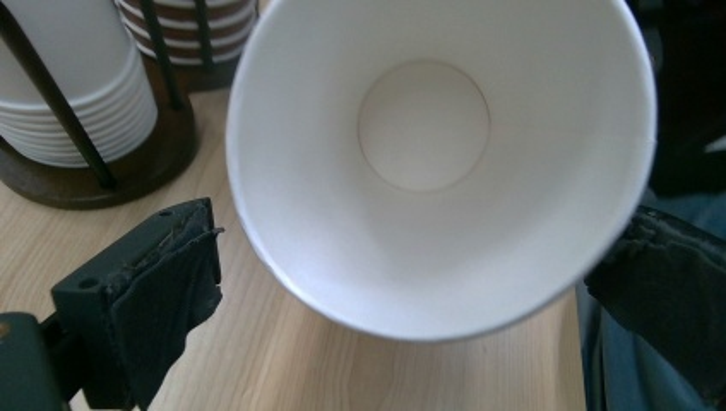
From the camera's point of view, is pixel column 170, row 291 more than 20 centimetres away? no
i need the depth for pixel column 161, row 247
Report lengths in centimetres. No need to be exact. 7 centimetres
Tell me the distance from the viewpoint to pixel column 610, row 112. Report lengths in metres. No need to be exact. 0.08 metres
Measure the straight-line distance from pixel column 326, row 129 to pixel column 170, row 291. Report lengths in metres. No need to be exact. 0.06 metres
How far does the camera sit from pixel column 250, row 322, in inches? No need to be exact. 8 inches
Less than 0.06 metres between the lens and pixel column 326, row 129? no
